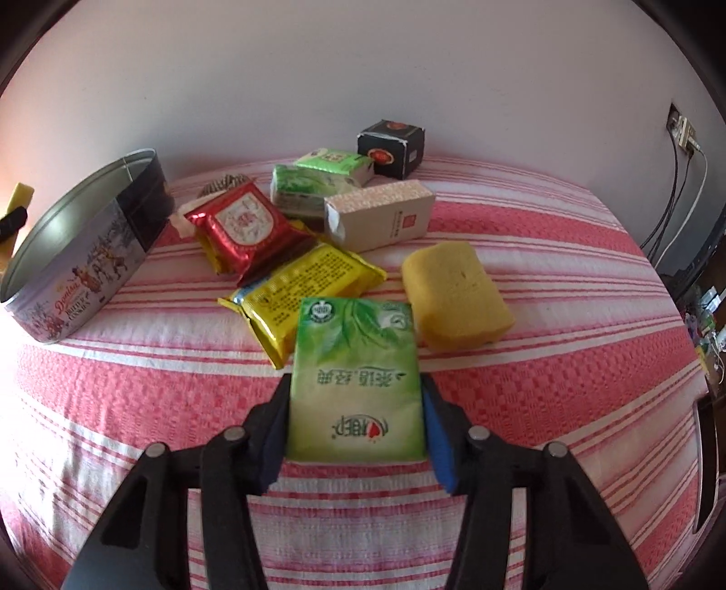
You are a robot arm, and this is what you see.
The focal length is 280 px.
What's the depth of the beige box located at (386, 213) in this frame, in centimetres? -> It's roughly 17 cm from the lens.
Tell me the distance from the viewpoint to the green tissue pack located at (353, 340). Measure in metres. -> I'd estimate 0.11 m.
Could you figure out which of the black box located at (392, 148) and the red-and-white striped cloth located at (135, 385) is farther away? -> The black box is the farther one.
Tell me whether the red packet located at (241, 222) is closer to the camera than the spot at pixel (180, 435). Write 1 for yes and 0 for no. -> 0
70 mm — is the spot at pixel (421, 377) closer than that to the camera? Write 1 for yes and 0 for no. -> 0
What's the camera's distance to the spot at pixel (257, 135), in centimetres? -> 28 cm, roughly.
